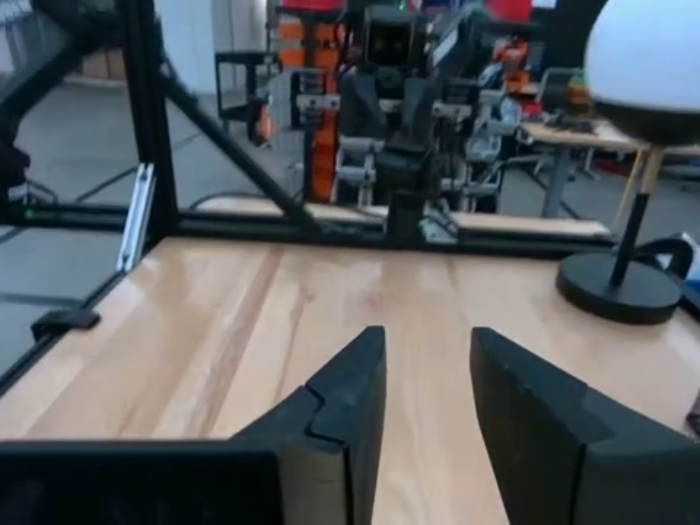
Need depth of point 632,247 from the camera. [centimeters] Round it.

~58 centimeters.

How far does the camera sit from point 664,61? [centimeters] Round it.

~44 centimeters.

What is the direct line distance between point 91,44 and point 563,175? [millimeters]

~2327 millimeters.

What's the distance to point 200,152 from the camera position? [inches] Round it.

~151 inches.

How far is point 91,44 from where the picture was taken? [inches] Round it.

~28 inches.

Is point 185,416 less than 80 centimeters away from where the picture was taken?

Yes.

